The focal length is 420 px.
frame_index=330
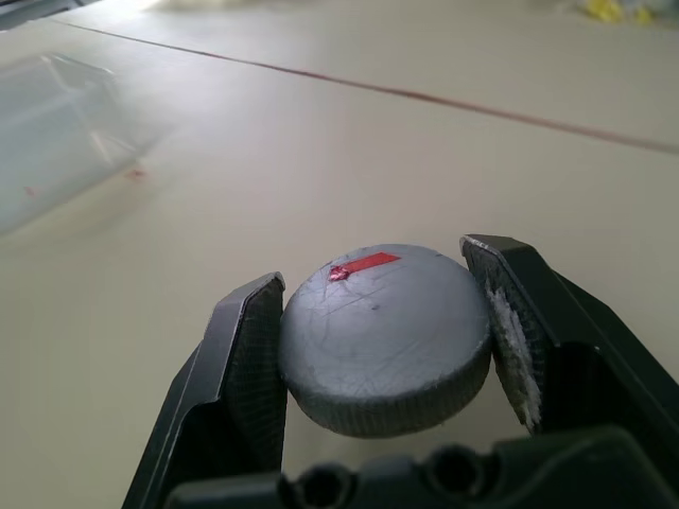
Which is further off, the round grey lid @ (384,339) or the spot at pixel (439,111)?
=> the spot at pixel (439,111)
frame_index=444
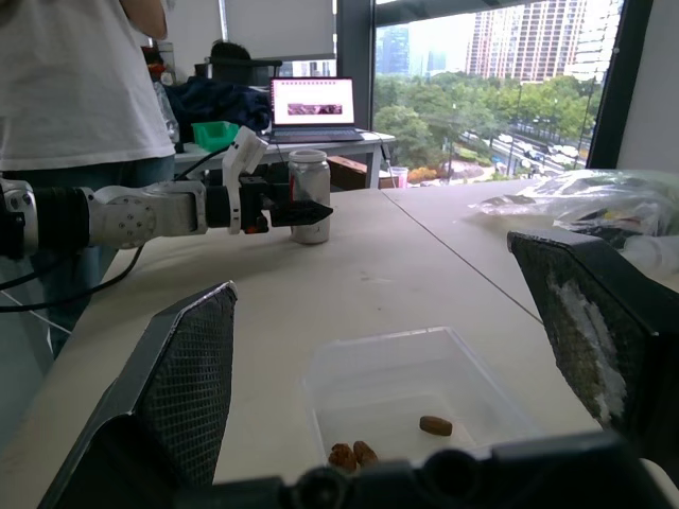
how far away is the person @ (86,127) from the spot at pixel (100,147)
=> 5.0 centimetres
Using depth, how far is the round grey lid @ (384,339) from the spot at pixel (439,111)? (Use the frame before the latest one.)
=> 15.2 centimetres
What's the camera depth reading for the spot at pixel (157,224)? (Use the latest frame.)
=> 43.0 centimetres
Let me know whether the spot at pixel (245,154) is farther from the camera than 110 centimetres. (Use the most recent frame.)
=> no
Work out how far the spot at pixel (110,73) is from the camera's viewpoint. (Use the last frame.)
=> 93.6 centimetres
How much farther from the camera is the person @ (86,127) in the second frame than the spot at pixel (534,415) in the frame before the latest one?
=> 86.1 centimetres
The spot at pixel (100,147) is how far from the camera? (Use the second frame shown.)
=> 93.9 centimetres
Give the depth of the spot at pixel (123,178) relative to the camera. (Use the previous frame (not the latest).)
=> 19.6 centimetres
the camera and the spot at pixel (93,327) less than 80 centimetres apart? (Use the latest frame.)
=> yes
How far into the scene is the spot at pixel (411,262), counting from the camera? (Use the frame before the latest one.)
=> 9.3 centimetres
